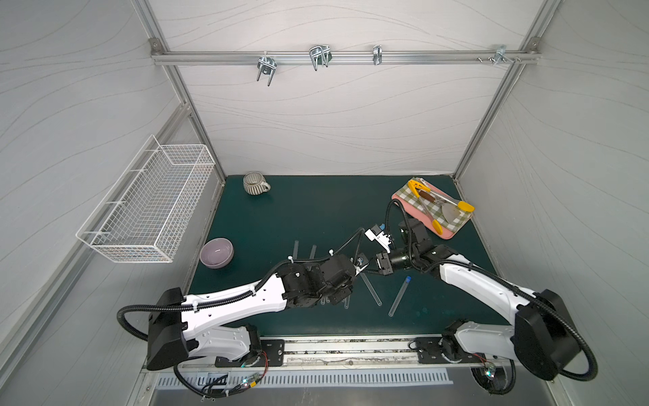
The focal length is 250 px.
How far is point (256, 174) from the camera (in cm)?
116.6
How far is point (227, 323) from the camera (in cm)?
46.3
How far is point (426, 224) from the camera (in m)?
1.039
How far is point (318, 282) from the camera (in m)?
0.542
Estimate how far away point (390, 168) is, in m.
1.247
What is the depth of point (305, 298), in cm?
49.9
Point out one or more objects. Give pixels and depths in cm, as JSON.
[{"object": "pink plastic tray", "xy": [439, 190], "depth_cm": 117.2}, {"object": "green white checkered cloth", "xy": [444, 211], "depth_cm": 107.6}, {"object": "striped ceramic cup", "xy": [254, 182], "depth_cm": 119.6}, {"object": "purple bowl", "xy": [218, 253], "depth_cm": 93.8}, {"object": "aluminium base rail", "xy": [300, 351], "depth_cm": 76.1}, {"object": "brown handled metal spatula", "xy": [451, 212], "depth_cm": 108.9}]
